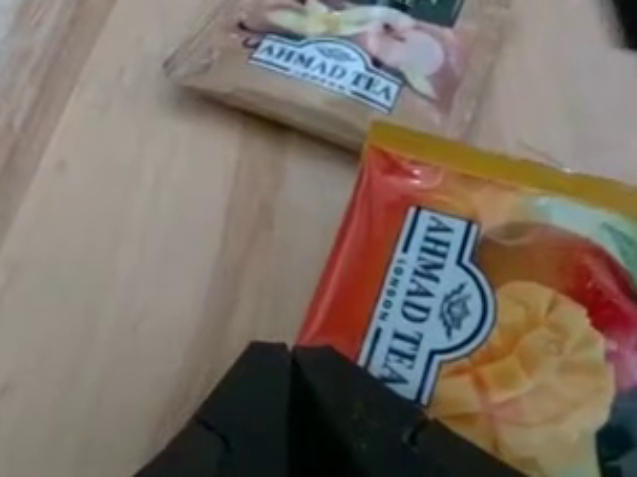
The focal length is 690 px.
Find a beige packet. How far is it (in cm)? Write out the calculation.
Position in the image: (350, 36)
Edge pixels: (221, 1), (485, 86)
Span in the image = sqrt((485 - 221)^2 + (86 - 1)^2) = 277 px
Physical span ≈ 5.6 cm
Distance from the camera = focal length * physical span / span in the image = 690 * 5.6 / 277 = 13.9 cm
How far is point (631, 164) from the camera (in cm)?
12.6
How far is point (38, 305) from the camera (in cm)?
10.0
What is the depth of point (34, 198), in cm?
11.0
